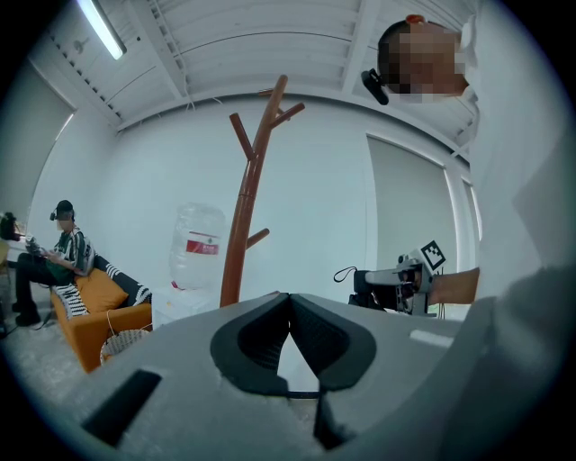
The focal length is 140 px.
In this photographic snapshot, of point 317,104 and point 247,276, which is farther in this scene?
point 317,104

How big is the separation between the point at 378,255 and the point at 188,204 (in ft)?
4.23

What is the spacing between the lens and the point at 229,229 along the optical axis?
34.65 inches

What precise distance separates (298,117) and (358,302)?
1.54 metres

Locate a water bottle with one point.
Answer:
[196,245]

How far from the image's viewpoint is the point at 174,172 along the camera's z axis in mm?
1008

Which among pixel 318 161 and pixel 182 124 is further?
pixel 182 124

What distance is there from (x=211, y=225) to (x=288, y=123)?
3.801ft

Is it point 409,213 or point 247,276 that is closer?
point 247,276

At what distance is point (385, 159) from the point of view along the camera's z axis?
111.5 cm

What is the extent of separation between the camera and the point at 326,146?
1061mm

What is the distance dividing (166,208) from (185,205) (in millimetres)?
605

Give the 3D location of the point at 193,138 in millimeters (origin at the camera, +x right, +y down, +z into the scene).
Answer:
(-979, -932, 1103)

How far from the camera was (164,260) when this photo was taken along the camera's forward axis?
0.83 meters

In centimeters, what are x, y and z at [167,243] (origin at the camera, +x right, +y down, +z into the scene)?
(-94.4, 12.9, 86.4)

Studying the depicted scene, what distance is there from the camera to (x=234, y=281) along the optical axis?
20.5 cm

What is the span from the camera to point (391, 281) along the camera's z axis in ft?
0.70

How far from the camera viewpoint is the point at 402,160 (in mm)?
1135
